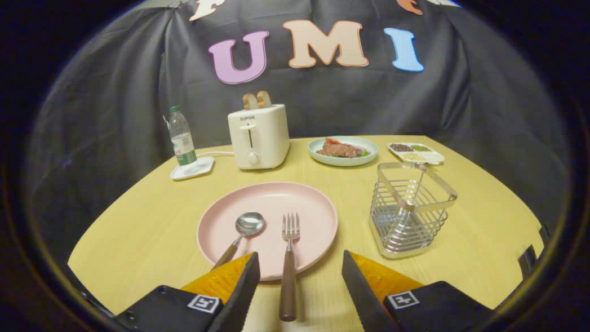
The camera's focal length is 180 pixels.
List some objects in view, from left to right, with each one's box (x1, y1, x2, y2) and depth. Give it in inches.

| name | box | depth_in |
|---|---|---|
| green plastic bottle | [168, 105, 197, 170] | 16.4 |
| small white dish | [170, 157, 215, 180] | 20.7 |
| pink plate | [197, 182, 338, 281] | 11.0 |
| colorful letter cutout | [209, 31, 269, 85] | 24.9 |
| silver spoon | [211, 213, 265, 269] | 10.4 |
| white toaster | [228, 104, 290, 169] | 16.2 |
| oval food plate | [308, 136, 379, 166] | 22.2 |
| cooked meat | [317, 141, 363, 158] | 19.2 |
| small white dish | [388, 142, 445, 165] | 17.6 |

